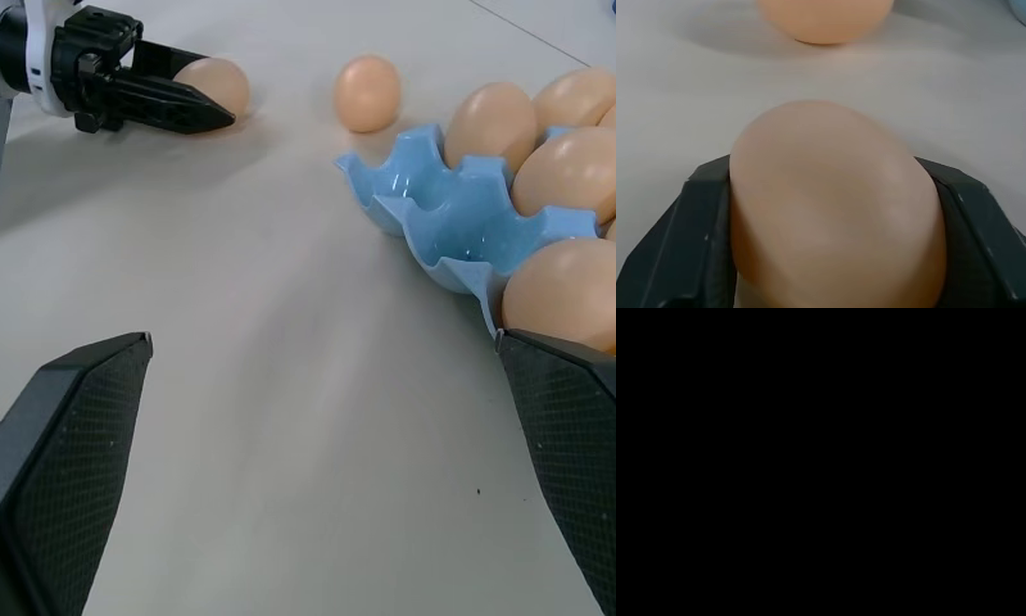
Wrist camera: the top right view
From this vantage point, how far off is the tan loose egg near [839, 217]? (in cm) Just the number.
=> 7.1
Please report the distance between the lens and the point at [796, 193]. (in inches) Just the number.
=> 2.9
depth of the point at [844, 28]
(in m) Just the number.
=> 0.143
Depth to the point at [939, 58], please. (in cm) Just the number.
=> 15.9
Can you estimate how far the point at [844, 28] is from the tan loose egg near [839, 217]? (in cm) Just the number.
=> 8.9
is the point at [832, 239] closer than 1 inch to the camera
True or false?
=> false
